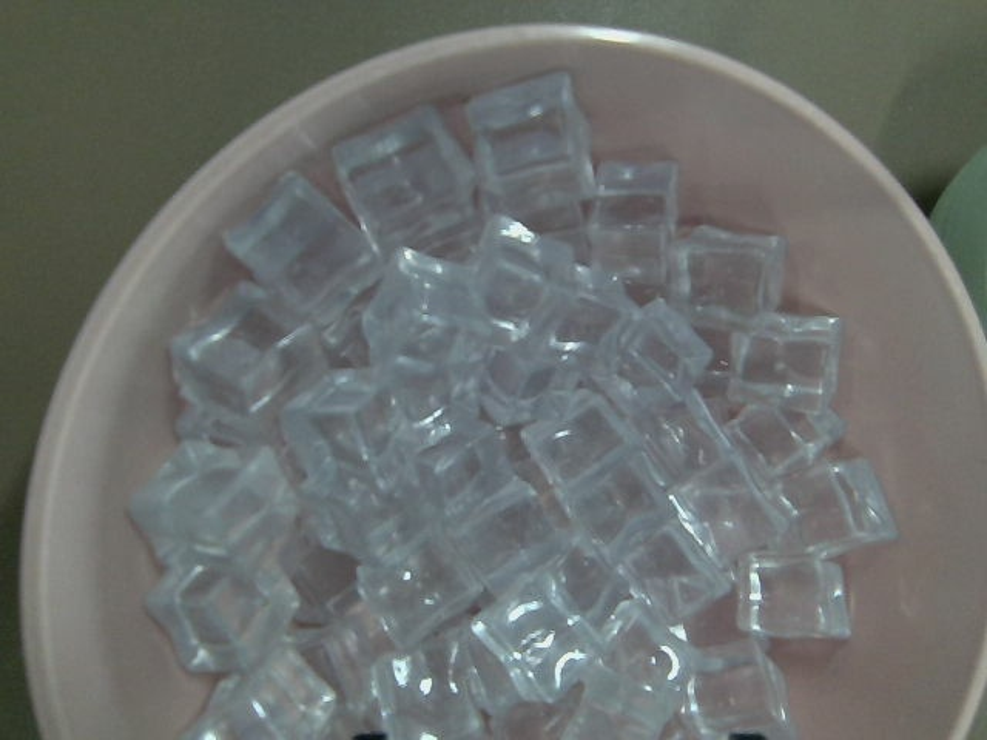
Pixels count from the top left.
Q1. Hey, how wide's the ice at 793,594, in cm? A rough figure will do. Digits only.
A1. 3

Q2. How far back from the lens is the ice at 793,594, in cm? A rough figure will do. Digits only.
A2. 20

